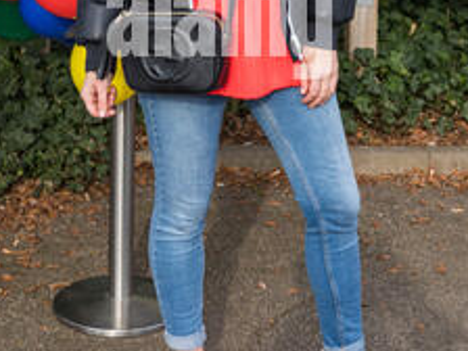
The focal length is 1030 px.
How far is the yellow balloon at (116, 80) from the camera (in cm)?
299.6
